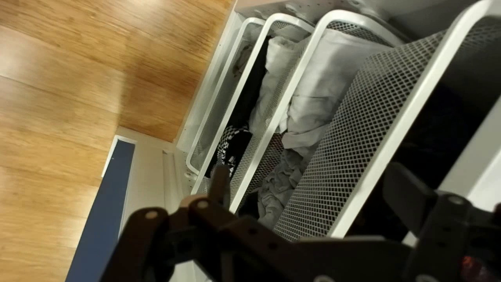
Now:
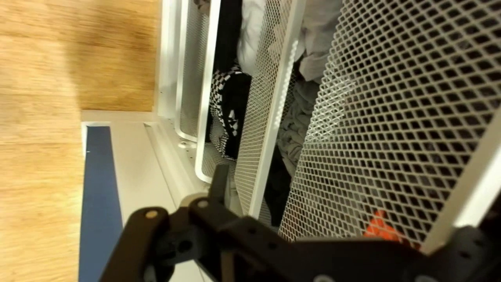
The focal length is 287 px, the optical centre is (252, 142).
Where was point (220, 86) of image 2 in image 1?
[230, 137]
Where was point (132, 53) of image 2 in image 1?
[174, 94]
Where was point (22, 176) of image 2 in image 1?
[50, 164]
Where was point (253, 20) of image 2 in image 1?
[265, 98]
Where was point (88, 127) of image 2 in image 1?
[119, 140]
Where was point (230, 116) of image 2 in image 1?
[229, 161]
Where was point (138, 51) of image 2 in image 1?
[179, 93]
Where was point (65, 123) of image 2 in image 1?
[102, 132]
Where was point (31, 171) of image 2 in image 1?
[58, 163]
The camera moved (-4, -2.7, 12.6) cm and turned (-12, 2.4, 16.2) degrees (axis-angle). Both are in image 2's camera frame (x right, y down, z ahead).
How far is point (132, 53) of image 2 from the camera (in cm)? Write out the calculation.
Same point in image 1: (174, 94)
Lens distortion: small
With the camera's turn undone = (174, 94) rotated by (12, -2.4, -16.2) degrees = (137, 56)
Parallax in x = 137 - 132 = 5 px, too small to triangulate
Depth ≈ 78.3 cm
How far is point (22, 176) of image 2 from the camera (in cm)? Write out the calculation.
Same point in image 1: (50, 164)
Lens distortion: small
With the camera's turn undone = (50, 164) rotated by (12, -2.4, -16.2) degrees = (41, 163)
Parallax in x = 41 - 22 = 19 px
Pixels from centre = 41 - 252 = -211 px
Depth = (focal length × move right - pixels from centre × move ahead) / parallax = (287 × (-4) - (-211) × 12.6) / 19 = (-1148 - (-2658.6)) / 19 = 1510.6 / 19 = 79.5 cm
